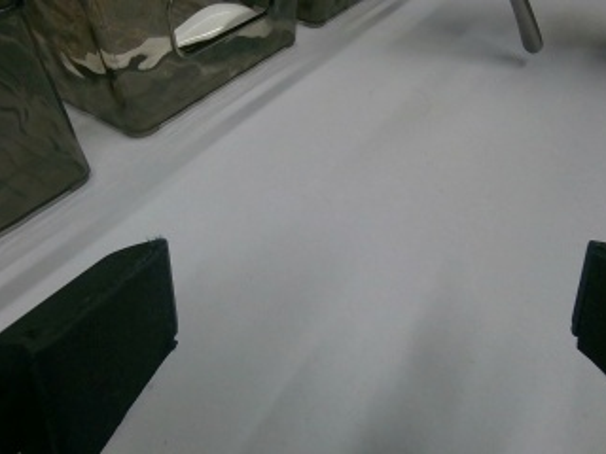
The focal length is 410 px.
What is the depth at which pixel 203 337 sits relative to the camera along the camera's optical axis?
0.151 m

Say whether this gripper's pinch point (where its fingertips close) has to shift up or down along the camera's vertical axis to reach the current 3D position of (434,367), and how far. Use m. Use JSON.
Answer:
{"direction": "down", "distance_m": 0.043}

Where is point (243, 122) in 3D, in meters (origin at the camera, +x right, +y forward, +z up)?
(-0.033, 0.237, 0.060)

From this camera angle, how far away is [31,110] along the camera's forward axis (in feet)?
0.540

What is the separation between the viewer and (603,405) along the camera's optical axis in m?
0.135

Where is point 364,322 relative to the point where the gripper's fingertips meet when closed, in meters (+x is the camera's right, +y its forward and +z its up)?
(0.004, 0.043, -0.029)

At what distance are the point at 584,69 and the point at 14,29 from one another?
35.3cm

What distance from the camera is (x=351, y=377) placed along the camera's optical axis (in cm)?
14.2

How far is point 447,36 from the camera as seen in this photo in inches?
12.70

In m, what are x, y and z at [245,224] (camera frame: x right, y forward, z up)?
(-0.025, 0.187, 0.001)

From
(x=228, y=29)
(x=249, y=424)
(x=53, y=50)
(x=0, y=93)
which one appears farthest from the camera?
(x=228, y=29)

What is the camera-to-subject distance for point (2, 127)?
0.521ft

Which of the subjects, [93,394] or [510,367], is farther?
[510,367]

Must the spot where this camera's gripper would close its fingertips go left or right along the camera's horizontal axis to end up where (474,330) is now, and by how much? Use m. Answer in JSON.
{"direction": "right", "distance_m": 0.047}

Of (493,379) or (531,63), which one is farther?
(531,63)

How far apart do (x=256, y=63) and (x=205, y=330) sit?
18.6cm

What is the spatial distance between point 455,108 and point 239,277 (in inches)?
6.97

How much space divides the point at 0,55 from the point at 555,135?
274 mm

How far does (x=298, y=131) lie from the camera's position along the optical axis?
9.15 inches

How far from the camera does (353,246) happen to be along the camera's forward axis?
179mm

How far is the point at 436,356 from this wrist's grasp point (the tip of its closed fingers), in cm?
6.1

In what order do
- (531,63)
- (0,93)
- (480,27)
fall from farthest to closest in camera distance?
(480,27) > (531,63) > (0,93)

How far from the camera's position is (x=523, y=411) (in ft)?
0.440

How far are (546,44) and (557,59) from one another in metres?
0.026

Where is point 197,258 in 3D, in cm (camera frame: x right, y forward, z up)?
(-4.3, 17.4, -1.3)

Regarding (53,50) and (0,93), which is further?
(53,50)

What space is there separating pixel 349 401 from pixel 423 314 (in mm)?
45
